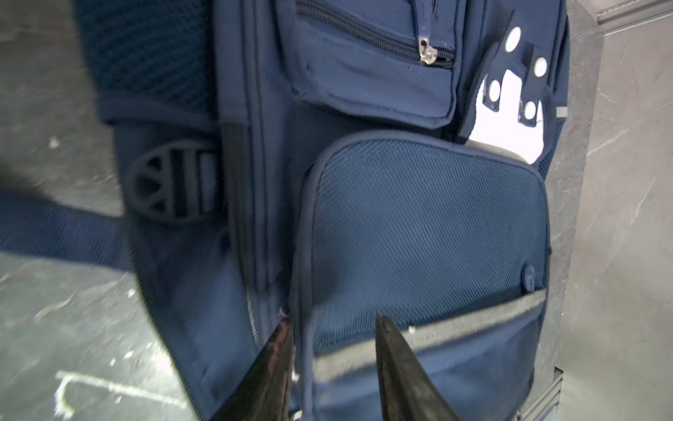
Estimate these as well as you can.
Along where the gripper points, the separation between its tips and the zip near (438, 57) is 4.3 inches.
The side of the gripper that the zip near (438, 57) is on is the right.
The side offset from the fingertips to the bag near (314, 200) works out to 0.3 inches to the left.
The photo places the bag at a depth of 3.8 inches.
